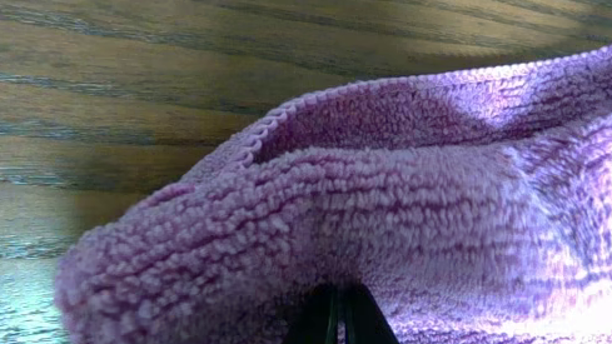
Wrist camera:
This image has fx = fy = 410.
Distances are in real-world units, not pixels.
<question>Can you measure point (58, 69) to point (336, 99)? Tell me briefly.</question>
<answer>Just about 5.9 cm.</answer>
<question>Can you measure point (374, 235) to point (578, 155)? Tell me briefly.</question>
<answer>Just about 6.9 cm.</answer>
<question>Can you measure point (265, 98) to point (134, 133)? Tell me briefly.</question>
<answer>Just about 3.0 cm.</answer>
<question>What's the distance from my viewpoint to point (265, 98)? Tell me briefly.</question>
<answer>Approximately 9.9 cm.</answer>
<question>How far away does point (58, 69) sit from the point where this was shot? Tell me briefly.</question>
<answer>Point (58, 69) sits about 8.7 cm away.</answer>
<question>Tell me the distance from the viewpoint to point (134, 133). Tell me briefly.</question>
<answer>It's 9.2 cm away.</answer>
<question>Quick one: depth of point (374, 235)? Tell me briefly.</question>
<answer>I'd say 8.8 cm.</answer>
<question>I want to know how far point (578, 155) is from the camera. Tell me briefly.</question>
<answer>Somewhere near 11.0 cm.</answer>
